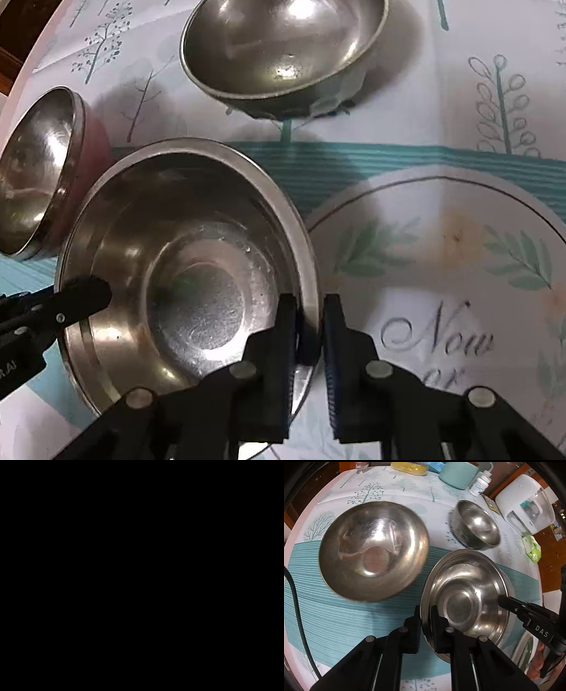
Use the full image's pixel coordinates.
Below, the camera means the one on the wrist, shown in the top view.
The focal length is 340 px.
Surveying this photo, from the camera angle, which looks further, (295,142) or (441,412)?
(295,142)

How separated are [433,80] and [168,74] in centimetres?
19.3

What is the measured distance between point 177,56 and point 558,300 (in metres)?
0.306

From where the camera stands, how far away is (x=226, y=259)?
0.177 m

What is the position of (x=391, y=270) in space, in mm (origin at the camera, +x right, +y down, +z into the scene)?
(53, 20, 157)

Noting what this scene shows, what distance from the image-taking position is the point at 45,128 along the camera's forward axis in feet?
0.631

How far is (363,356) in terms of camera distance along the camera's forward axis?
0.089 meters

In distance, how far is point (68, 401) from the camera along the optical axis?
0.209 meters

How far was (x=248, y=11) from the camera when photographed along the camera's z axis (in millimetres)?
163

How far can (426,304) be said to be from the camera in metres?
0.149

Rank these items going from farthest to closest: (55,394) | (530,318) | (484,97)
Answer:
(55,394), (484,97), (530,318)

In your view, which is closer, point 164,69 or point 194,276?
point 194,276

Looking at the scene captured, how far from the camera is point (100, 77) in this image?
0.266 meters

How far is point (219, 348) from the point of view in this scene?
171 mm

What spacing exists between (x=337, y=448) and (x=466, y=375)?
0.249ft

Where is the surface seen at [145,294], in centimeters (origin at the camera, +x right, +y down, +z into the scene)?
(-8.1, 3.8, 18.3)

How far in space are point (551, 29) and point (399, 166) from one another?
0.163 m
